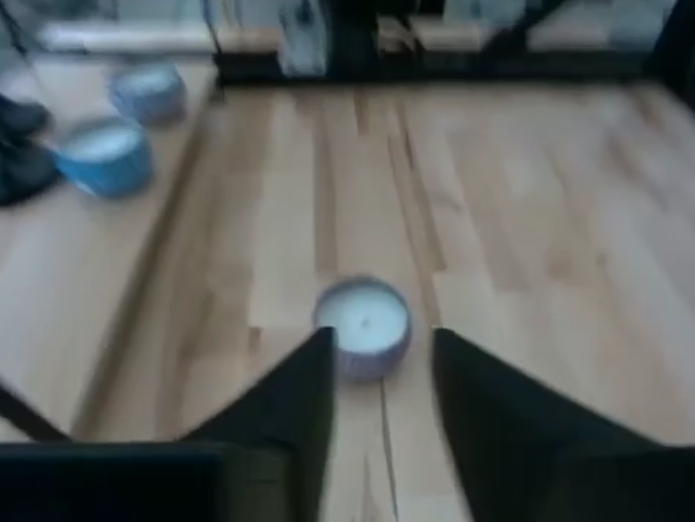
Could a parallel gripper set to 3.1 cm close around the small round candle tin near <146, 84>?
nope
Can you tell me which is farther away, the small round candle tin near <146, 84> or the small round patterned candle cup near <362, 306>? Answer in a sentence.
Measured from the camera, the farther of the small round candle tin near <146, 84> and the small round patterned candle cup near <362, 306> is the small round candle tin.
